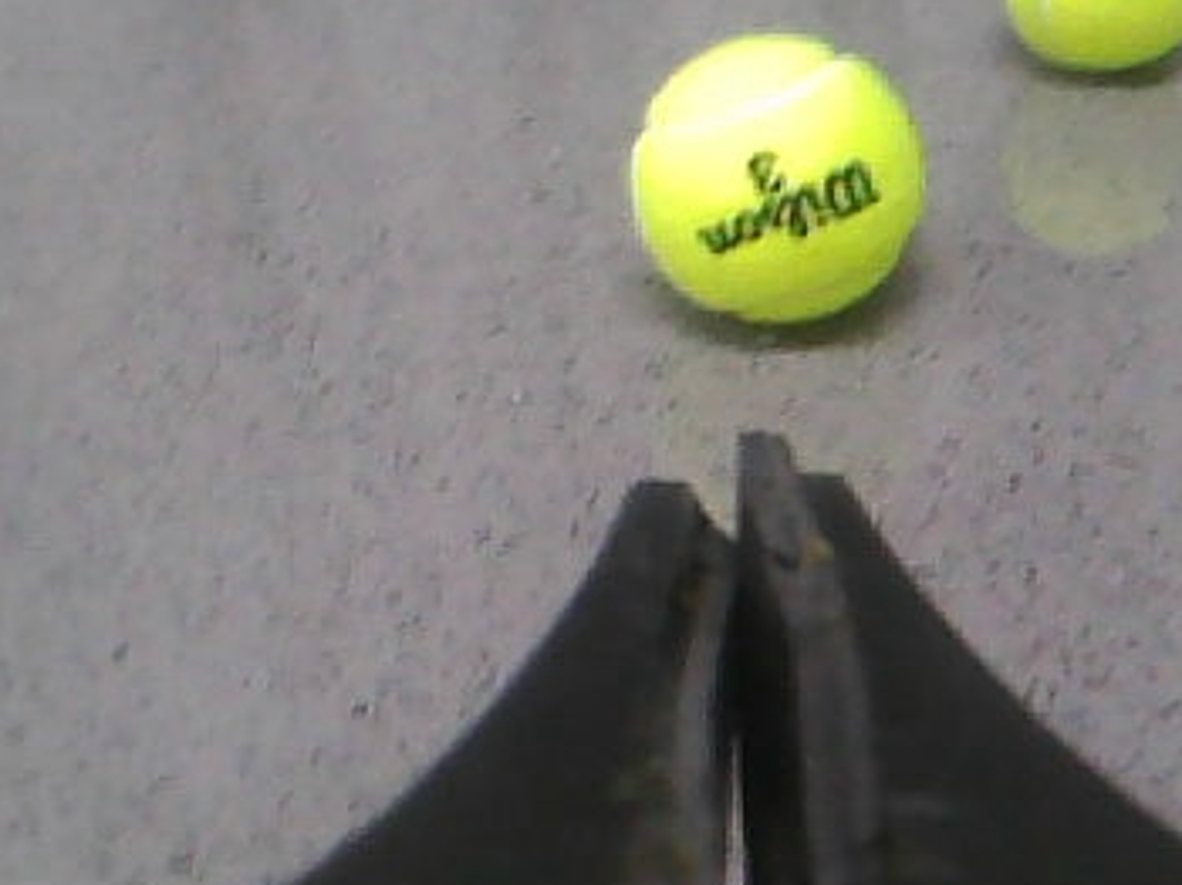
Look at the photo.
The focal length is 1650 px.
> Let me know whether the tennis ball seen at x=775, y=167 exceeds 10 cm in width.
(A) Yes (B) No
B
